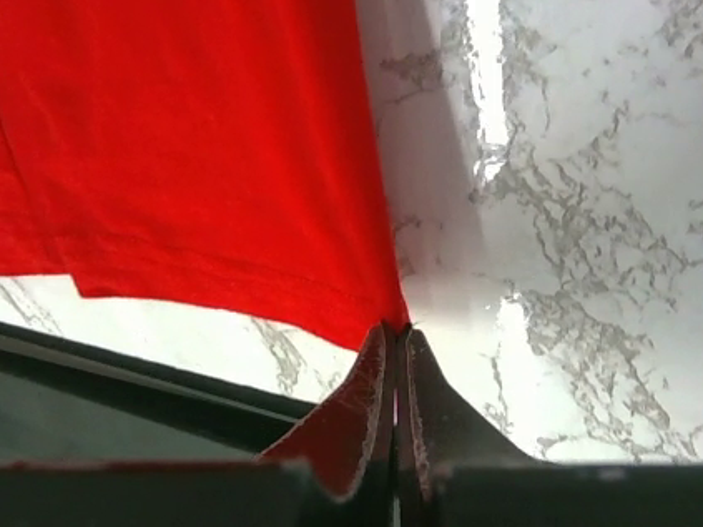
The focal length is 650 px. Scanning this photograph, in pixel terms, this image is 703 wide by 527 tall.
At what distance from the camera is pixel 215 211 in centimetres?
18.3

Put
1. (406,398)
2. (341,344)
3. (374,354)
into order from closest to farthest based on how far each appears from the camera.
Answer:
(406,398) < (374,354) < (341,344)

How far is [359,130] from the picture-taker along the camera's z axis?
0.464ft

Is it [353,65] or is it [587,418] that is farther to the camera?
[587,418]

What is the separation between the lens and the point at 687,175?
0.384ft

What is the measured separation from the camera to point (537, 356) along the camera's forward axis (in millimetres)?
160

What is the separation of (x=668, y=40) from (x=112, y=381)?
0.263 metres

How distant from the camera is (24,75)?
0.191m

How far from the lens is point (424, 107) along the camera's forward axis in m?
0.138

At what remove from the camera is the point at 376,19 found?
0.133 metres

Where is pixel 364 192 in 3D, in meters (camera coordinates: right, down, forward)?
(0.003, -0.016, 0.148)

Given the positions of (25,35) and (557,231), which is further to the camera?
(25,35)

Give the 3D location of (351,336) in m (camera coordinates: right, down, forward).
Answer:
(0.000, 0.021, 0.184)

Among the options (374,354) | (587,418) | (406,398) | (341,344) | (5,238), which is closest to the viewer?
(406,398)

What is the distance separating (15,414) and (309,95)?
0.300 m

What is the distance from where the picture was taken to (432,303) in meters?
0.168

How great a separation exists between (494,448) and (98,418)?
0.270m

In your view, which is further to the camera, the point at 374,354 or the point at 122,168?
the point at 122,168

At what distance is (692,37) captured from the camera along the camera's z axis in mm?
104

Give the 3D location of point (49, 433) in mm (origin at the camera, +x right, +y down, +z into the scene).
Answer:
(-156, 88, 349)

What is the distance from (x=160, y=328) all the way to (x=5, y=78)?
0.096 meters

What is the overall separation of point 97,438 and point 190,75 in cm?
22.3

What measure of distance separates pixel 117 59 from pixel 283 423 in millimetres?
137
